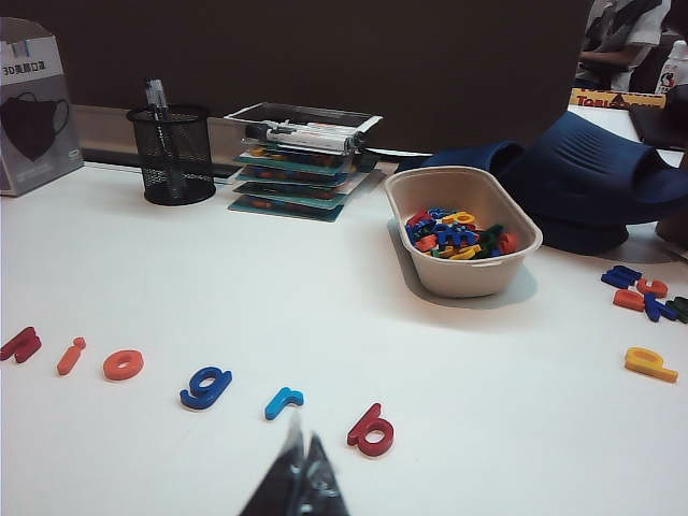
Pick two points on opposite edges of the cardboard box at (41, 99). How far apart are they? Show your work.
Real size ≈ 19.2 cm
Edges: (41, 27), (41, 184)
Apparent size = 184 - 27 = 157 px
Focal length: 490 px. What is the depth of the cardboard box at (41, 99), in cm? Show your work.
Depth = focal length × real size / apparent size = 490 × 19.2 / 157 = 59.9 cm
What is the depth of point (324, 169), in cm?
57.5
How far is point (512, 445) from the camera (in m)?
0.29
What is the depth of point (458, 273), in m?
0.39
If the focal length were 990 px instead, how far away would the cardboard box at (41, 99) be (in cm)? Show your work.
Depth = focal length × real size / apparent size = 990 × 19.2 / 157 = 121.1 cm
